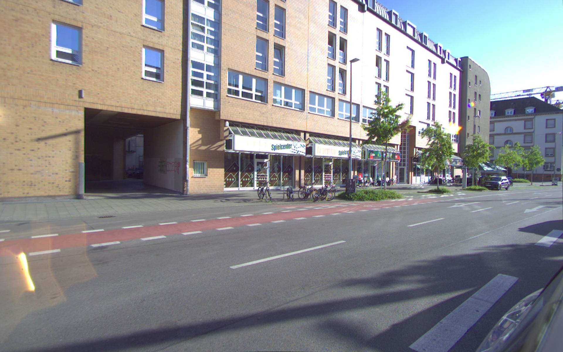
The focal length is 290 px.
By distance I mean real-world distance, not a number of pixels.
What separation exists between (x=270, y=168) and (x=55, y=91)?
13.9 m

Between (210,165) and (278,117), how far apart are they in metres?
6.35

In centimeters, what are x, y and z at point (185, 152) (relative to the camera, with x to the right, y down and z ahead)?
(-549, -118, 1736)

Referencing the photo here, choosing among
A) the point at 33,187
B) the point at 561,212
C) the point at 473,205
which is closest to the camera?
the point at 561,212

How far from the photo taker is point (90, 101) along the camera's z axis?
46.7ft

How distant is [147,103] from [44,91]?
4.46 metres

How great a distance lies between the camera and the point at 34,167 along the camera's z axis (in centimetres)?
1292

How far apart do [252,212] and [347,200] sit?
25.6 feet

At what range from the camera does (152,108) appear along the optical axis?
52.9ft

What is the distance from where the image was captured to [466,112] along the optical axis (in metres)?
46.8

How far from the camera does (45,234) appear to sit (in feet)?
23.3

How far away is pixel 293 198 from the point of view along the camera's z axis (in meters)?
16.4

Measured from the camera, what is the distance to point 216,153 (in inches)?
766

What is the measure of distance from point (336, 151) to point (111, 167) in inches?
876

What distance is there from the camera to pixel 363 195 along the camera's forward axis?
18270 mm

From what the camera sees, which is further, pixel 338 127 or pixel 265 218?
pixel 338 127

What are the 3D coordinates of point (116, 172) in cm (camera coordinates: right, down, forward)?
(-1654, 3, 2980)

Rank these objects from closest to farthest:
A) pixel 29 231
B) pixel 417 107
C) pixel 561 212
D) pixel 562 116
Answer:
1. pixel 29 231
2. pixel 561 212
3. pixel 417 107
4. pixel 562 116

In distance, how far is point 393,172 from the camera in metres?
34.7

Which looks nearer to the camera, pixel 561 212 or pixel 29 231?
pixel 29 231

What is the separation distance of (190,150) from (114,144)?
1580 centimetres

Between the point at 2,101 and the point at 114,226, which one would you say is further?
the point at 2,101

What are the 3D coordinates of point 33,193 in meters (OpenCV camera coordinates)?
(-10.83, 0.88, 12.93)
